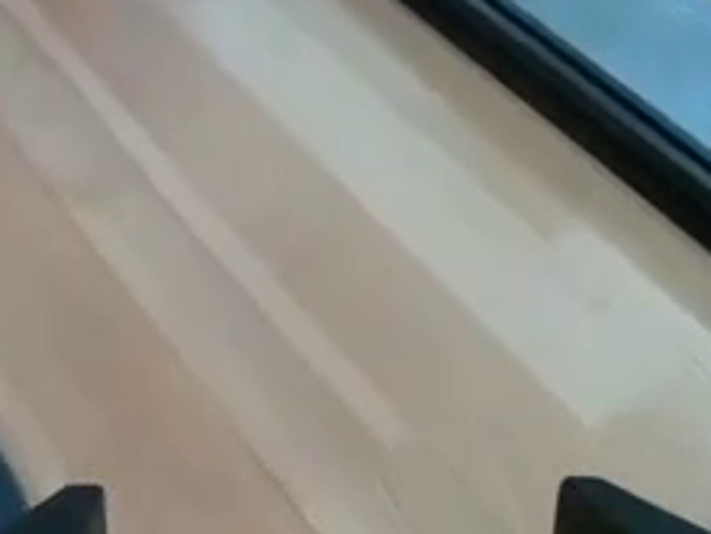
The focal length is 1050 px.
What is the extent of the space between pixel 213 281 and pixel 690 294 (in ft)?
0.530

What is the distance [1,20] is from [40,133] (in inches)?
2.78

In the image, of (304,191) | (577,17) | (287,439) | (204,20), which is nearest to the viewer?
(287,439)

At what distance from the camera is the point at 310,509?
27.5 cm

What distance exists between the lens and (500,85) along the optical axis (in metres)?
0.437

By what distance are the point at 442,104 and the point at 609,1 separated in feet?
6.436

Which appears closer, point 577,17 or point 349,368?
point 349,368

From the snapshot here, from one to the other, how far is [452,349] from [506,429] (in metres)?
0.032

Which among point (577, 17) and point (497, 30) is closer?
point (497, 30)

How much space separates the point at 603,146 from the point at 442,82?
6.8 cm

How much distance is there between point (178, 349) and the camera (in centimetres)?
30.5

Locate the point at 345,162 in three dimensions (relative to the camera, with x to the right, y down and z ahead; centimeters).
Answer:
(-0.5, -3.7, 38.3)

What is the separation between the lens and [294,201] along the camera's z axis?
0.362 metres

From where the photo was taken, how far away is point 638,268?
1.223ft

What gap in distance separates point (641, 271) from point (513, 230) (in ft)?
0.148

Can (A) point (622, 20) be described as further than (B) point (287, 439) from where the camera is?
Yes

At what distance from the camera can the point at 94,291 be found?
31.4 cm

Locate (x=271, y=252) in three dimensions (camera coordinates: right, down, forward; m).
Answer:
(-0.028, -0.004, 0.342)

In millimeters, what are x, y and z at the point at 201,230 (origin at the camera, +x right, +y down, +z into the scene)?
(-52, -12, 343)

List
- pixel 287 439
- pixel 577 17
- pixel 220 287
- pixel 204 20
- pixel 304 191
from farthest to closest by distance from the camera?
pixel 577 17, pixel 204 20, pixel 304 191, pixel 220 287, pixel 287 439

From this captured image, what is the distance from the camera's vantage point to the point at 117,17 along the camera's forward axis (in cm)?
42.0

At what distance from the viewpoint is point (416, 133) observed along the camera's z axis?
40.4 cm

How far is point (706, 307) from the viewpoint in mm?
366
